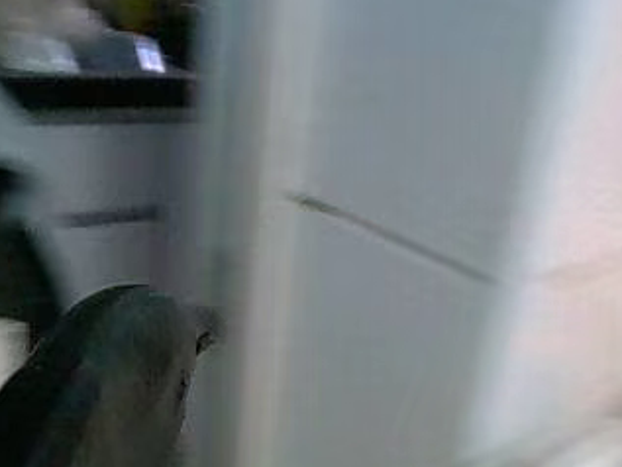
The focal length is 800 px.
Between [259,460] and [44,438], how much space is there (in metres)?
0.359

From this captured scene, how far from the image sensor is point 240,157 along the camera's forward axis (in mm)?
384

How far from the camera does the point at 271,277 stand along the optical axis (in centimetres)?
38.6

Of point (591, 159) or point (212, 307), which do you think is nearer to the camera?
point (591, 159)

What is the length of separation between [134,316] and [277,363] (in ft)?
1.014

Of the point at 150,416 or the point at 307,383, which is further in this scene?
the point at 307,383

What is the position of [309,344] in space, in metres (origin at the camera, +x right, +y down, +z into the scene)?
(-0.001, 0.052, 0.374)

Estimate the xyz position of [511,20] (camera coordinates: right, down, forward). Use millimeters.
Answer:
(71, -75, 279)

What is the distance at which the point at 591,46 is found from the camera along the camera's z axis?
29.3 cm

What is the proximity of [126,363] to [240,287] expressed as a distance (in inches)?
12.67

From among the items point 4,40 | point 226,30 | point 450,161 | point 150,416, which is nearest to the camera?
point 150,416

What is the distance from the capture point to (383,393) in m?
0.342

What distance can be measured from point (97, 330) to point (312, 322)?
0.954 ft

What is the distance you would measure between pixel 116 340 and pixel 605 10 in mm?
262

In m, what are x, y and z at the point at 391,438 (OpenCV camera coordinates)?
(0.035, 0.089, 0.341)

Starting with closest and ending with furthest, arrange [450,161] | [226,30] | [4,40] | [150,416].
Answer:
[150,416] → [450,161] → [226,30] → [4,40]

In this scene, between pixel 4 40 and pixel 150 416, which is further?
pixel 4 40

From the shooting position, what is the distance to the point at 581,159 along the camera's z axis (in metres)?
0.314

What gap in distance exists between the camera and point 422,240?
31.8cm

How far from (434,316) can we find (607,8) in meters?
0.135

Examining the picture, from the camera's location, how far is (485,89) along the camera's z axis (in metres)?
0.290

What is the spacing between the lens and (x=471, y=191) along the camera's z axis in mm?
299

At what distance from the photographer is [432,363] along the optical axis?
0.321 metres
